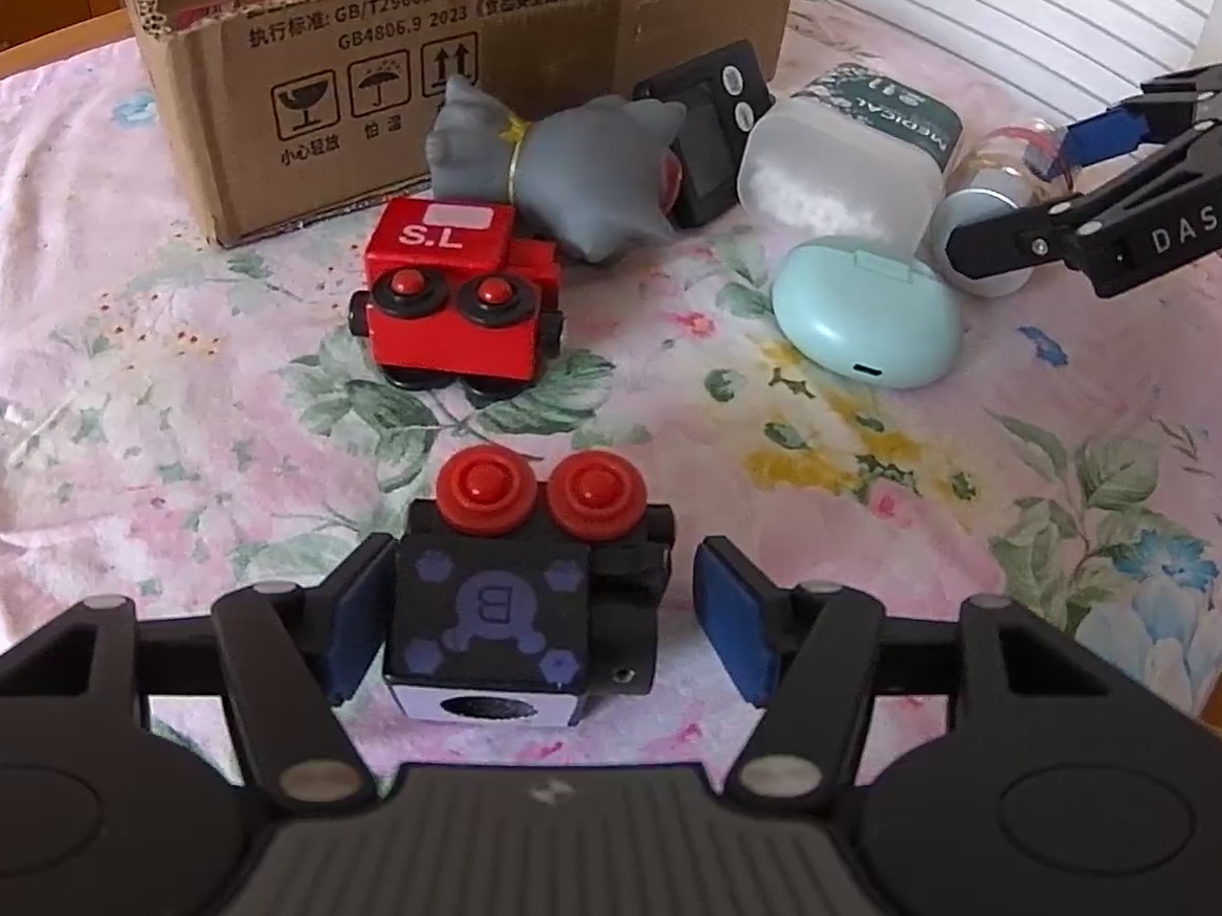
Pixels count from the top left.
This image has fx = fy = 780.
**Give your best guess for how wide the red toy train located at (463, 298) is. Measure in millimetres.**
49

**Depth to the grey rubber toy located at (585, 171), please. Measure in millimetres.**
211

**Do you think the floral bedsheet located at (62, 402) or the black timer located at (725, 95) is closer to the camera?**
floral bedsheet

